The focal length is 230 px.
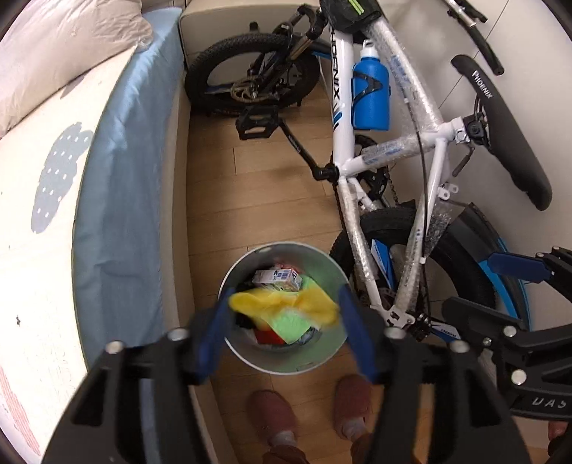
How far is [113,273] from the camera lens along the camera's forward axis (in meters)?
0.185

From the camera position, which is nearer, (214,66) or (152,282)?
(152,282)

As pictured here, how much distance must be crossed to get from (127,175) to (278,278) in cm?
39.2

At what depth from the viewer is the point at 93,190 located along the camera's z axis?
0.558 ft

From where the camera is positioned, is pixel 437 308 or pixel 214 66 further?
pixel 214 66

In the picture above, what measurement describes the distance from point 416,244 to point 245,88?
640 mm

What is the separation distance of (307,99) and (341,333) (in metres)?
0.906

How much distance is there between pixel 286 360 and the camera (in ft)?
1.315

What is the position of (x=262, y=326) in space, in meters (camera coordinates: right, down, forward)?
(-0.059, 0.235, 0.533)

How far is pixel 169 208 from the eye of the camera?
1.287 ft

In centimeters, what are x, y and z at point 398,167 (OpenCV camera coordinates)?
(28.8, -16.5, 52.0)

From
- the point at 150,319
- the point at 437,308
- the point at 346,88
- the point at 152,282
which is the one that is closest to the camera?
the point at 150,319

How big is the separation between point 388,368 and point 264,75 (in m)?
0.701

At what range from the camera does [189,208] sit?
2.196 feet

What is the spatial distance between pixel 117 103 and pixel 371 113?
0.406 meters

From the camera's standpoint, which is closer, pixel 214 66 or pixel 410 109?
pixel 410 109

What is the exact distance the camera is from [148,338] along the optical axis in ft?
0.713

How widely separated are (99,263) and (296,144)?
15.69 inches

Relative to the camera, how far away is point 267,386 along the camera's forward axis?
1.722 ft

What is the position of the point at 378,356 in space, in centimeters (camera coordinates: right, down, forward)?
(3.2, 4.3, 6.5)

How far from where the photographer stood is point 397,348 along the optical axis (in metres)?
0.065

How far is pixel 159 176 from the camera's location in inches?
13.39

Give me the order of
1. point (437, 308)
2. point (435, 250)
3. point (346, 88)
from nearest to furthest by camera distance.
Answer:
1. point (435, 250)
2. point (346, 88)
3. point (437, 308)
